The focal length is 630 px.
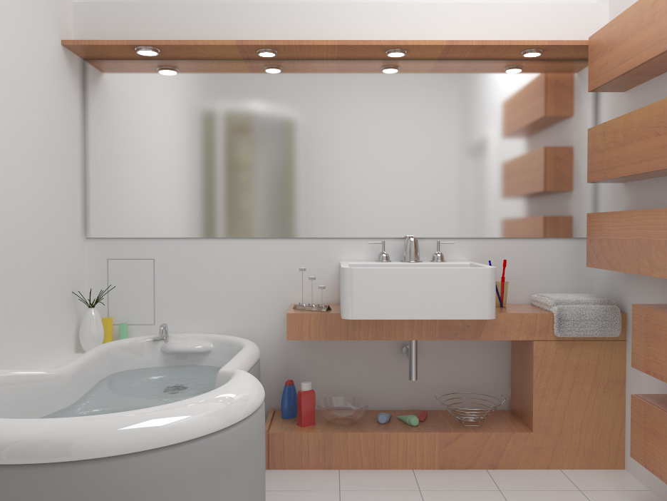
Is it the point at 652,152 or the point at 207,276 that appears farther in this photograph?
the point at 207,276

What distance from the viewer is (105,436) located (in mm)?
1403

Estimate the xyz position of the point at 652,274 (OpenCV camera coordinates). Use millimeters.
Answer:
(1154, 86, 2286)

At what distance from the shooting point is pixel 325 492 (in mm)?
2611

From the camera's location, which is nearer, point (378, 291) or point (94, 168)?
point (378, 291)

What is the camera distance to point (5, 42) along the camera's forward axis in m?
2.39

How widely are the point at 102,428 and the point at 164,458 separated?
6.3 inches

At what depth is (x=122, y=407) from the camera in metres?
2.33

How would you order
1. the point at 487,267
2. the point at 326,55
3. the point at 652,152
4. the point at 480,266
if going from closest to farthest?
1. the point at 652,152
2. the point at 487,267
3. the point at 480,266
4. the point at 326,55

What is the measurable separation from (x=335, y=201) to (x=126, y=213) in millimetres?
1049

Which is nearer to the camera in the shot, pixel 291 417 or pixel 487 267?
pixel 487 267

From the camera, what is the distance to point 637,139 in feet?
7.86

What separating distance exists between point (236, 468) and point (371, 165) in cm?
187

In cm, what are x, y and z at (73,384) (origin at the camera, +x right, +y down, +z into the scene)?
(-98, 50, 238)

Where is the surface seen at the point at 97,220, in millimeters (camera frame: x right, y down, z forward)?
(-1182, -152, 3172)

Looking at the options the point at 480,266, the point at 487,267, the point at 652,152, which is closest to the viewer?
the point at 652,152

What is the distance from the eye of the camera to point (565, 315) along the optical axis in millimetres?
2805

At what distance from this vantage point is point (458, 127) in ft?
10.4

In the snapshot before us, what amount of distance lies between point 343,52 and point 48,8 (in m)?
1.32

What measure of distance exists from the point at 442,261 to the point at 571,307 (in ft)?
2.05

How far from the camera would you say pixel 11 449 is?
1354mm

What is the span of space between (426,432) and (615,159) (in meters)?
1.43

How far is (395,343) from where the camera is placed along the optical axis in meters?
3.20
